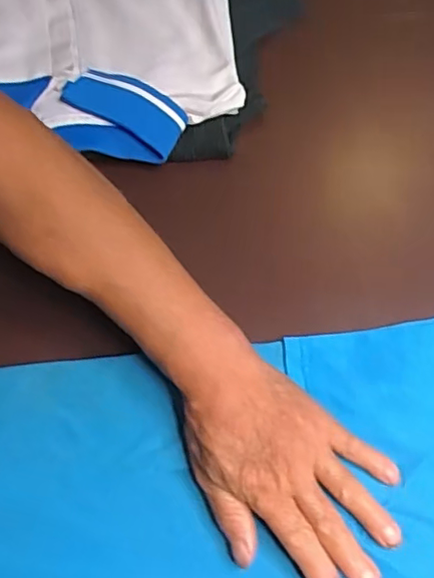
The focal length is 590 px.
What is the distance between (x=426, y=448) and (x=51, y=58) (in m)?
0.494

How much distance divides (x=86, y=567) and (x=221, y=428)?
0.140m

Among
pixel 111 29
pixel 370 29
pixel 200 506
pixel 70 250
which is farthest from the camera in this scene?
pixel 370 29

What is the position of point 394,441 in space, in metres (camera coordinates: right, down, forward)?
(0.135, 0.116, 0.444)

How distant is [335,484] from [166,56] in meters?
0.411

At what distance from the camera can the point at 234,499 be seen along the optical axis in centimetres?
40.9

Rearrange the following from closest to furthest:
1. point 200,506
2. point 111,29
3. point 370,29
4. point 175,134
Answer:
point 200,506
point 175,134
point 111,29
point 370,29

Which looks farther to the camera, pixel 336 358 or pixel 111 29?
pixel 111 29

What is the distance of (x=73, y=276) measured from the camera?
397 mm

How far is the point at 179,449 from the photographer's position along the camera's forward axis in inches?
17.55

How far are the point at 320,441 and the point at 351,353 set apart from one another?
0.290 feet

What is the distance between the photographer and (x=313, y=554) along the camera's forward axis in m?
0.395

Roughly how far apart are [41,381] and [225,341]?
155 millimetres

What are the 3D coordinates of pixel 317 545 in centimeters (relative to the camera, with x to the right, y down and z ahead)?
(6.8, 17.3, 39.6)

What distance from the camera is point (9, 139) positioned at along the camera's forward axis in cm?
38.3

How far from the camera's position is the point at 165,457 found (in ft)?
1.462

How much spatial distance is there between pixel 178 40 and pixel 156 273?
0.284 meters

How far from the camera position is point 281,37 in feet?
2.072

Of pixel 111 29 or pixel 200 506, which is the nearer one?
pixel 200 506

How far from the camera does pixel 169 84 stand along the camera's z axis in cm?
55.4

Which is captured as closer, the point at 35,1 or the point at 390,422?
the point at 390,422

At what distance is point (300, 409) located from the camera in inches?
16.58

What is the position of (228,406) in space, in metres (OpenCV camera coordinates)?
(0.008, 0.081, 0.407)
